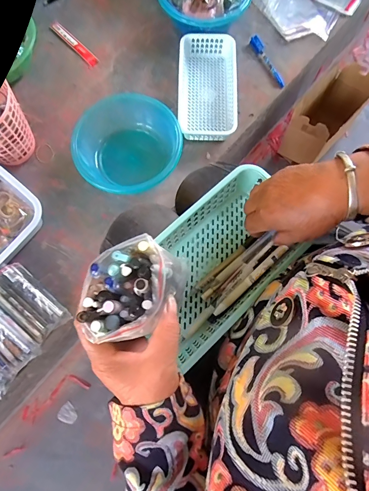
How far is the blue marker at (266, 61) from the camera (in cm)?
75.9
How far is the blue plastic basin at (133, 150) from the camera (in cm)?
67.6
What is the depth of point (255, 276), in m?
0.36
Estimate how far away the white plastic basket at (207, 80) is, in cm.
73.1
